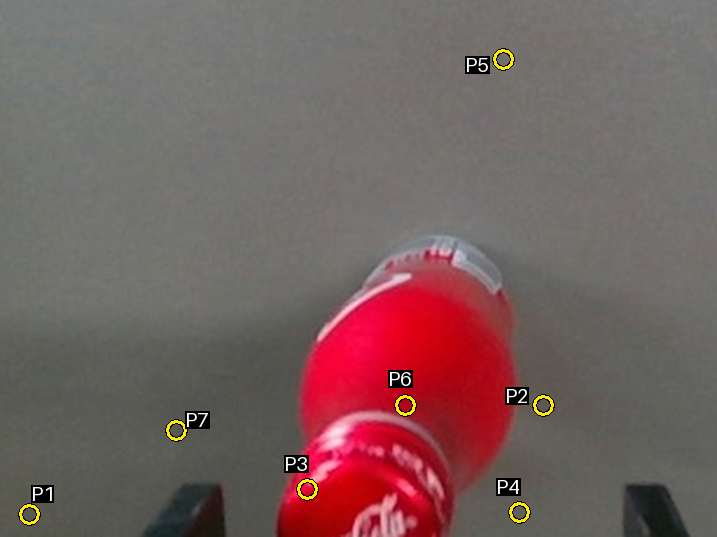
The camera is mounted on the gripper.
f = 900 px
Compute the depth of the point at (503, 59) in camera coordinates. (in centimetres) 30.2 centimetres
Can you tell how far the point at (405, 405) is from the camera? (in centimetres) 16.5 centimetres
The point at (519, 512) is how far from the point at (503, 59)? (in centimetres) 16.1 centimetres
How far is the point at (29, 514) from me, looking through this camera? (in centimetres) 34.9 centimetres
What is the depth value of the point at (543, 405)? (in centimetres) 31.8 centimetres
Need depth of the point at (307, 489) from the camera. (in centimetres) 13.7 centimetres
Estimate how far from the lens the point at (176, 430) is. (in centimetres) 33.7 centimetres
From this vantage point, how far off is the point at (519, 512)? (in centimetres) 32.5 centimetres
